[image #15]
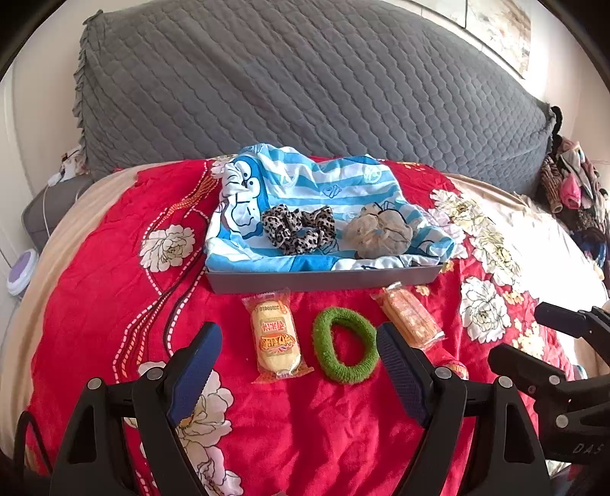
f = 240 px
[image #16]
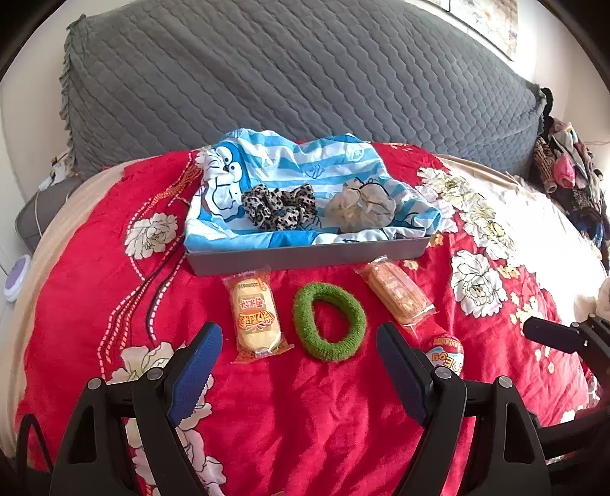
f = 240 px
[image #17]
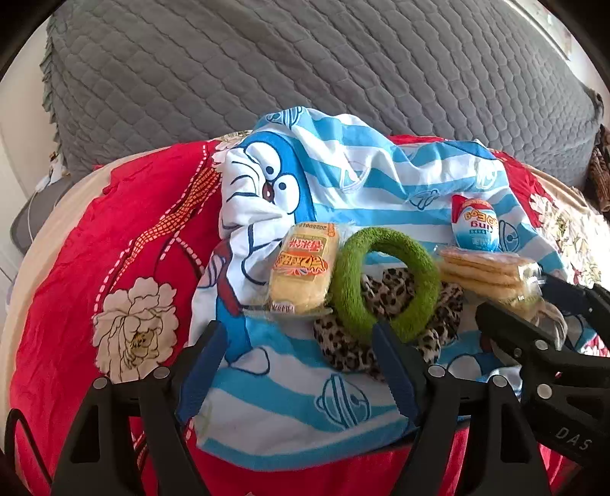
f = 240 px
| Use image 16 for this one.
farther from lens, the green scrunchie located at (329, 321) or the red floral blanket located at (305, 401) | the green scrunchie |
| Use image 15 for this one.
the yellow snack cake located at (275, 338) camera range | 22 cm |
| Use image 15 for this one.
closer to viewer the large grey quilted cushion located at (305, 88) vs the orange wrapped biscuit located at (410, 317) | the orange wrapped biscuit |
